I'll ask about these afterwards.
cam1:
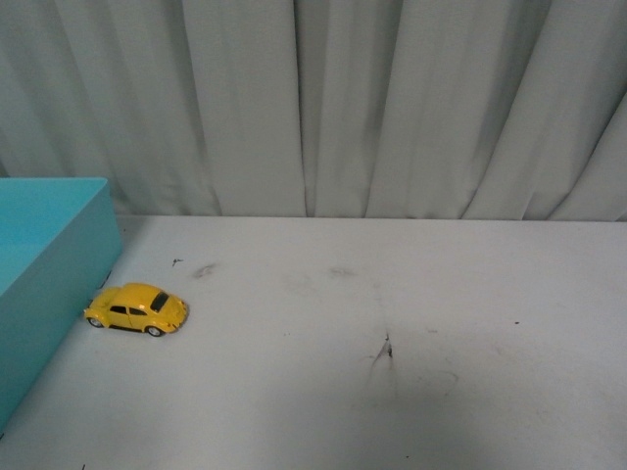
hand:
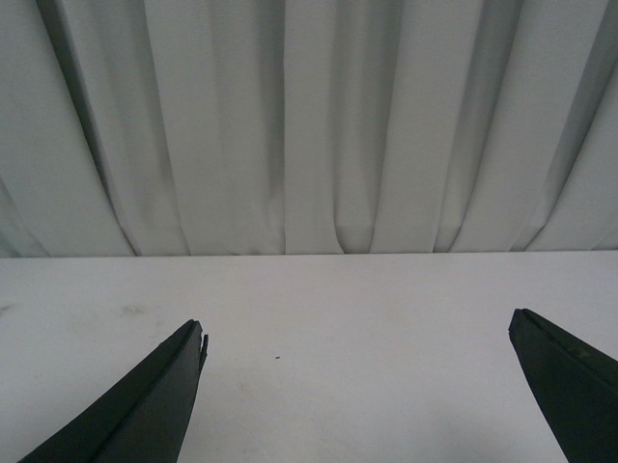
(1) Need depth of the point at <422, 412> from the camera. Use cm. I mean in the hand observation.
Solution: 36.4 centimeters
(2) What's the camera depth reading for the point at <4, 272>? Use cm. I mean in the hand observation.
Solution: 56.5 centimeters
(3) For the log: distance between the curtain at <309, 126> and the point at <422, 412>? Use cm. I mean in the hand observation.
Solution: 33.0 centimeters
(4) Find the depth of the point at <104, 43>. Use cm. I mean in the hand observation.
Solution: 41.1 centimeters
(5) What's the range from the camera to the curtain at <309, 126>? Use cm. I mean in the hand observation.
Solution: 45.7 centimeters
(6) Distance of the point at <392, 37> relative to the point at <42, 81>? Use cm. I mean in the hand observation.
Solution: 39.9 centimeters
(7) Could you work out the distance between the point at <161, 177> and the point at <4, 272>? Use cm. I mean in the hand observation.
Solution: 29.3 centimeters
